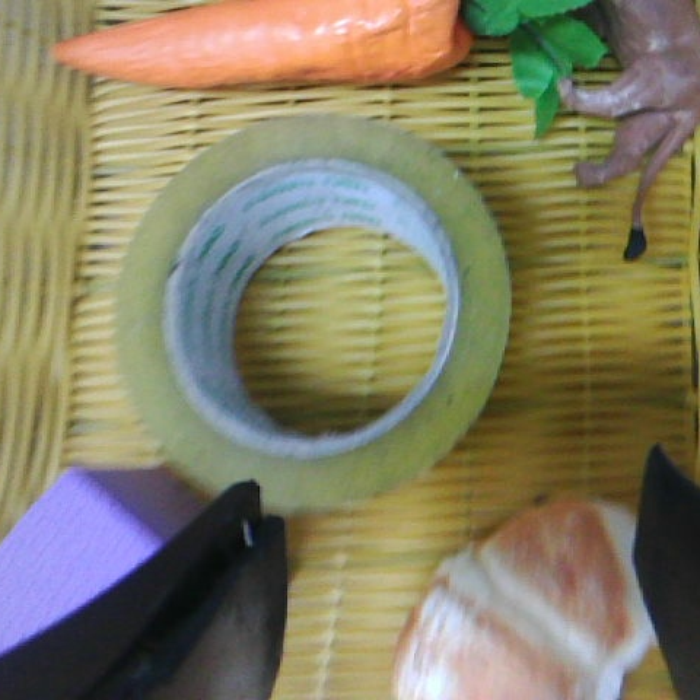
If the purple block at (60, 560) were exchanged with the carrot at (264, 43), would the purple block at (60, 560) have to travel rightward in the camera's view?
Yes
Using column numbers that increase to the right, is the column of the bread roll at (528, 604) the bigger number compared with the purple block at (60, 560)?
Yes
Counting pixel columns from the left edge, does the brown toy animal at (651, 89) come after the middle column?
Yes
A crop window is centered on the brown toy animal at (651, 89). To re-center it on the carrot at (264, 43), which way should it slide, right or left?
Left
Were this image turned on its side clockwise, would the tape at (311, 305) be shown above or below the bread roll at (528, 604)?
Above
